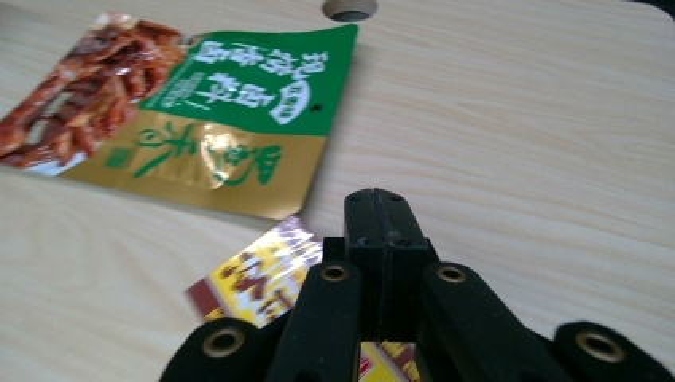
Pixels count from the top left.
**Which would the camera see as farther away: the pouch @ 183,112 or the packet @ 260,279?**
Of the pouch @ 183,112 and the packet @ 260,279, the one farther from the camera is the pouch.

**Compute the depth of point 180,158 in camera coordinates.**
The estimated depth of point 180,158 from the camera is 211mm.

**Depth of point 183,148 from the viewer?**
Looking through the camera, point 183,148 is about 214mm away.

